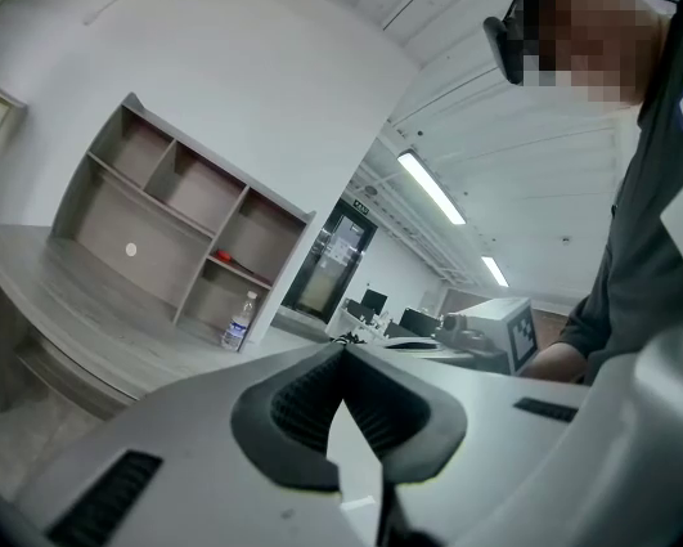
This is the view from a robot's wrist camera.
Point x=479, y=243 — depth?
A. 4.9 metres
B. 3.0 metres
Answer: B
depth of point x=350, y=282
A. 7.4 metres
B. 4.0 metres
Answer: B
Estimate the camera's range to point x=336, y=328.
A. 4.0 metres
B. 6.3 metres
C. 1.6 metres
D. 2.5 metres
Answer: A
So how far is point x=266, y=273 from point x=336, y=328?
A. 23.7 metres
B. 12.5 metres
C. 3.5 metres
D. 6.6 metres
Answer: C
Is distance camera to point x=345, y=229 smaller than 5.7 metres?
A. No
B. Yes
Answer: B
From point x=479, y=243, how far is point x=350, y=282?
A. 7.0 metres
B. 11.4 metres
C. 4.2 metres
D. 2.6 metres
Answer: D
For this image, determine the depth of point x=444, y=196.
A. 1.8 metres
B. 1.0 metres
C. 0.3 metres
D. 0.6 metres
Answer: A
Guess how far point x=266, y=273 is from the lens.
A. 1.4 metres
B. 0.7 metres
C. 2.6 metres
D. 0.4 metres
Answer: B
